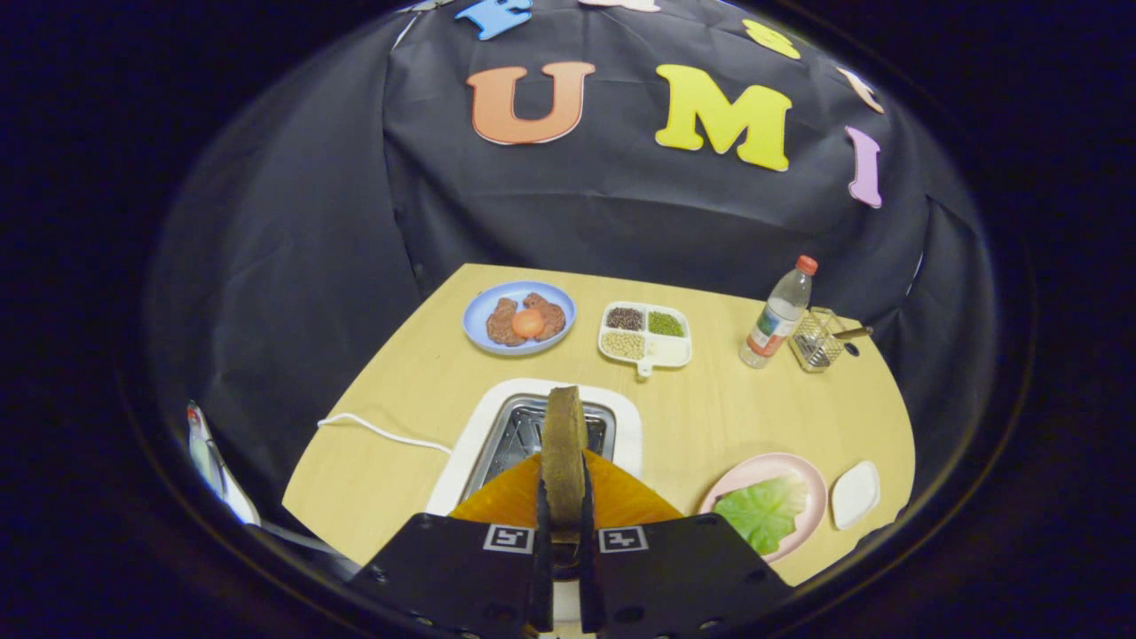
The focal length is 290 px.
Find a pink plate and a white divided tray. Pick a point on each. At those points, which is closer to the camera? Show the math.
Pink plate: at (771, 467), depth ≈ 26.6 cm
White divided tray: at (666, 354), depth ≈ 45.1 cm
Depths: 26.6 < 45.1
Closer: pink plate
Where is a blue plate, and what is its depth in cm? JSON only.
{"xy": [478, 311], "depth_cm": 52.1}
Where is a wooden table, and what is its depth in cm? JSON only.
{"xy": [400, 391], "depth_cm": 37.5}
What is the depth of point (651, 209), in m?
0.647
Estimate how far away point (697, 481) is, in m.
0.279
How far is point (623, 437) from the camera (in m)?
0.172
